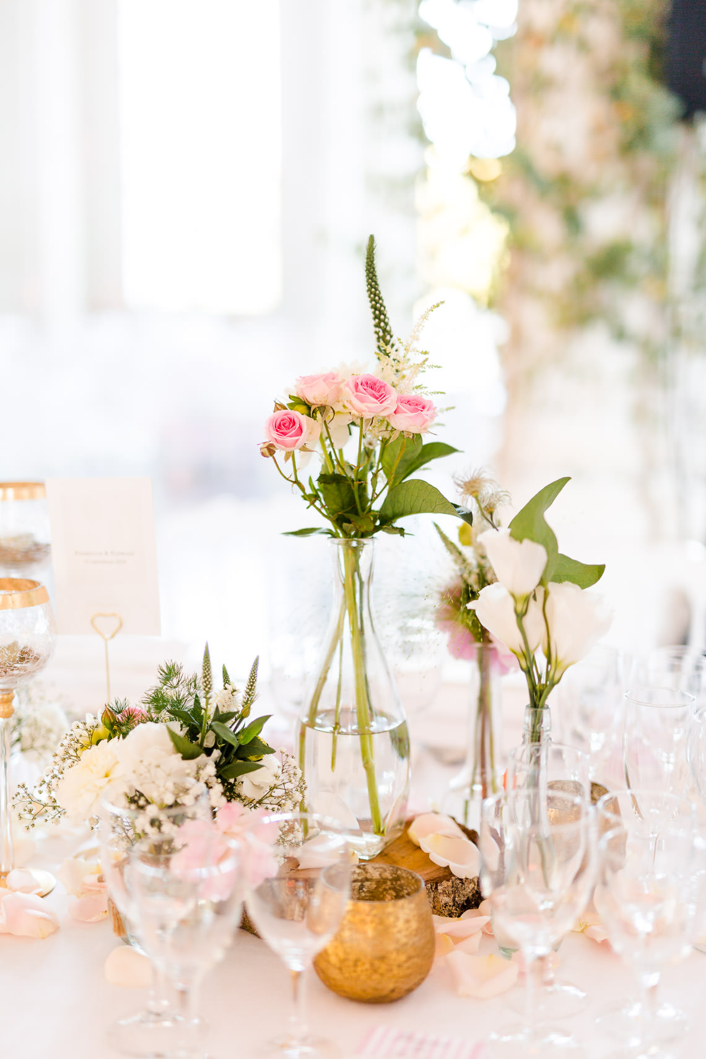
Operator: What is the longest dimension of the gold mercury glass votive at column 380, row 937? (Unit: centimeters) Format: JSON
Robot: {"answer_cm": 8.7}
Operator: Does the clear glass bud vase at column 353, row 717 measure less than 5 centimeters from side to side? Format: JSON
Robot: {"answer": false}
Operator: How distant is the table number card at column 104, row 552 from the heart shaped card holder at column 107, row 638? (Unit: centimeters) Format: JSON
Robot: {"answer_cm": 6.9}
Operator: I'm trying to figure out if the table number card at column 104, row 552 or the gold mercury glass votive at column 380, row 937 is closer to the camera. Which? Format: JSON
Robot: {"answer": "gold mercury glass votive"}
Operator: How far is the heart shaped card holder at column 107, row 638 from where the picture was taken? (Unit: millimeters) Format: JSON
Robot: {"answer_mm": 1112}
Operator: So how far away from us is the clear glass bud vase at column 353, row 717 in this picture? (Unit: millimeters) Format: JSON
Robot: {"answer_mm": 1022}
